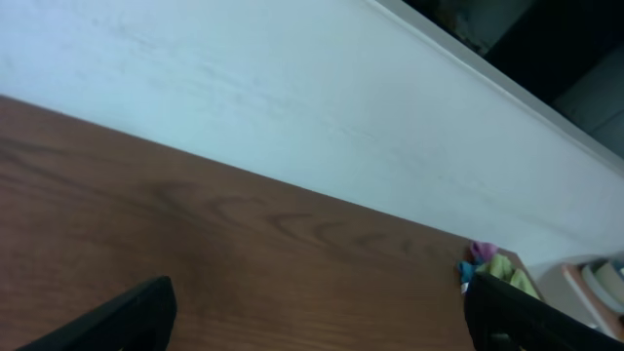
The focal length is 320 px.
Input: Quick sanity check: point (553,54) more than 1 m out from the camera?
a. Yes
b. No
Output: a
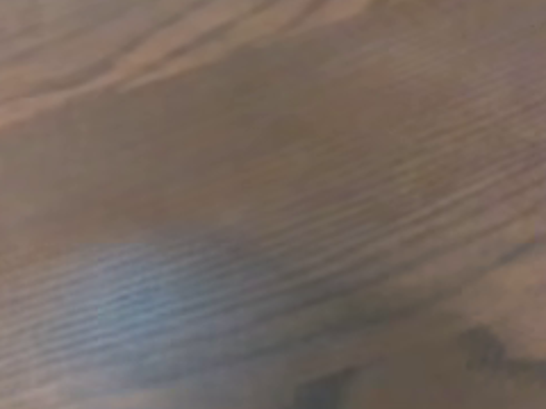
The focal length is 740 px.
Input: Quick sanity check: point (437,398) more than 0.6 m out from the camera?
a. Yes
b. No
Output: b
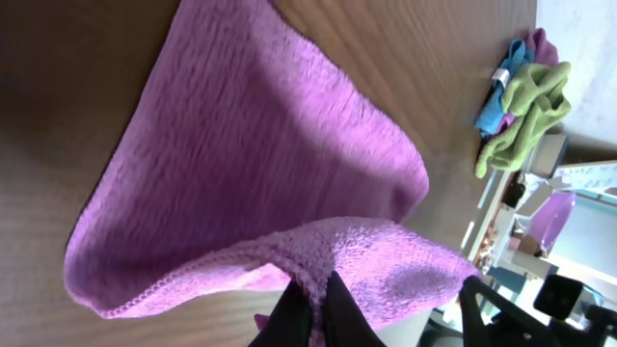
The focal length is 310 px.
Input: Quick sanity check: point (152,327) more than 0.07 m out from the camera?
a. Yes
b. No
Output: a
